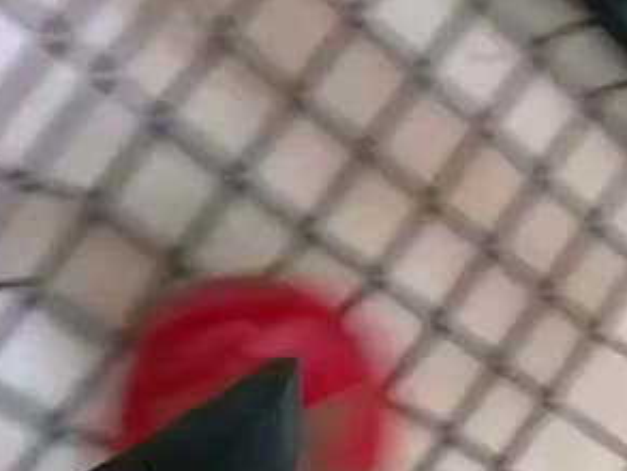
Between the point at x=176, y=439 and the point at x=144, y=305, the lens is nearest to the point at x=176, y=439.
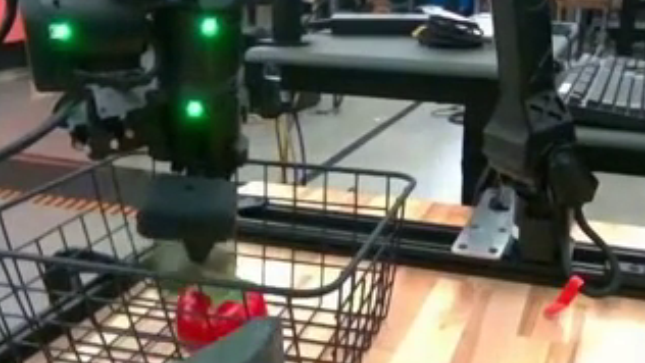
Between the point at x=84, y=49 and the point at x=401, y=357, the lens is nearest to the point at x=84, y=49.
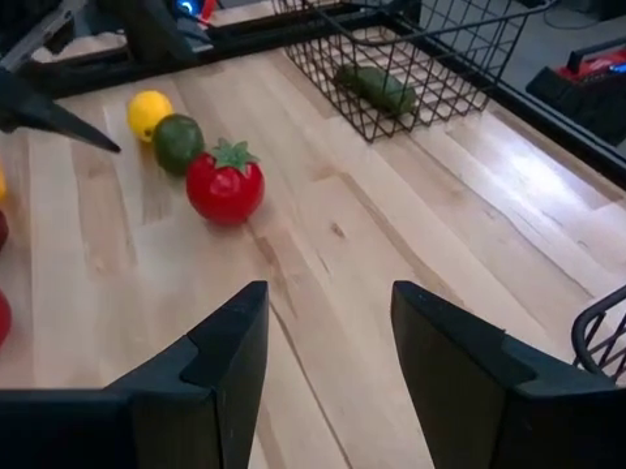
Between the point at x=284, y=250 and the point at x=85, y=378, the lens is nearest to the point at x=85, y=378.
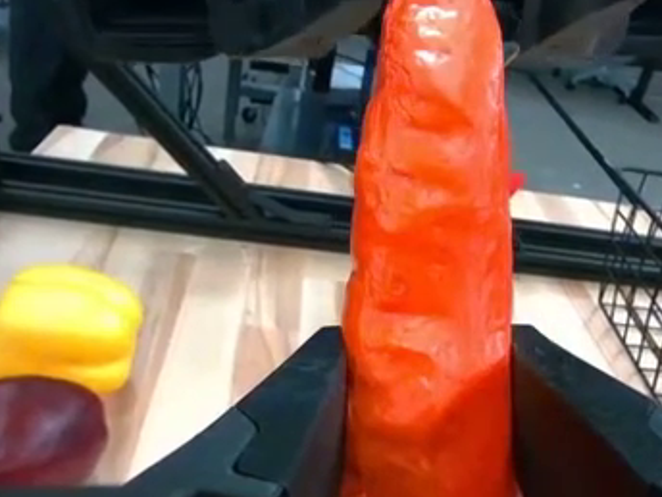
Between the point at x=54, y=322 and the point at x=162, y=469, the lens is nearest to the point at x=162, y=469.
